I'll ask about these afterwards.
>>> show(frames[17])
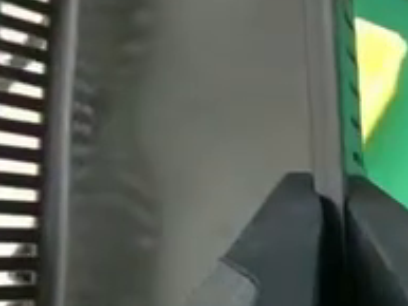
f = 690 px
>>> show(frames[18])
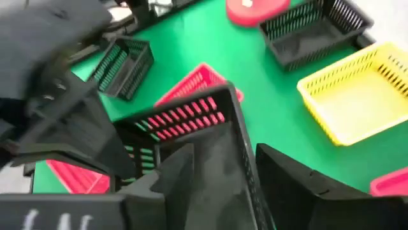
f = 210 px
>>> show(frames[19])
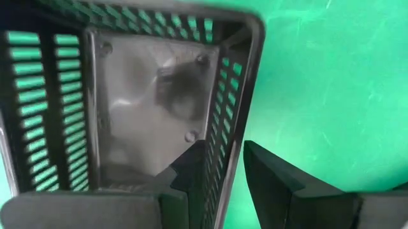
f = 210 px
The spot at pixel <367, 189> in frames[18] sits 28 cm from the camera.
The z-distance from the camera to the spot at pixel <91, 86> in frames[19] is 14 cm.
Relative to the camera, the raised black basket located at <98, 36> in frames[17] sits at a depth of 21 cm.
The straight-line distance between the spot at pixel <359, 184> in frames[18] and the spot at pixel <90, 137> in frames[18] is 34 cm.
